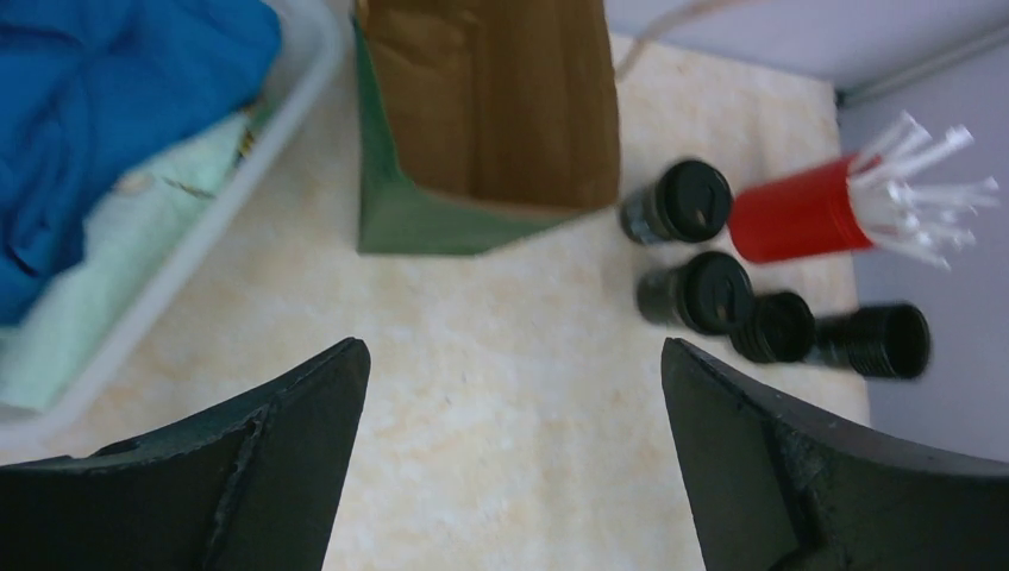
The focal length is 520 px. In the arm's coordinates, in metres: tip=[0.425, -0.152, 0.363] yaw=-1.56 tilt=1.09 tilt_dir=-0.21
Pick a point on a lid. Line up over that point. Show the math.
Lid: at (695, 193)
Spot straight below the gripper: (362, 368)
Error right in the picture: about 0.290 m
Error up in the picture: about 0.170 m
Picture right, in the arm's axes = (cos(yaw), sin(yaw)) = (cos(-1.56), sin(-1.56)) = (0.011, -1.000)
Picture up, in the arm's axes = (-sin(yaw), cos(yaw)) = (1.000, 0.011)
Move = error right * picture right + error up * picture up = 0.290 * (0.011, -1.000) + 0.170 * (1.000, 0.011) = (0.173, -0.288) m
Target = tip + move = (0.425, -0.152) + (0.173, -0.288) = (0.598, -0.440) m
Distance to move = sqrt(0.173^2 + (-0.288)^2) = 0.336 m
Lined up to begin with (within 0.02 m)? 0.336 >= 0.02, so no
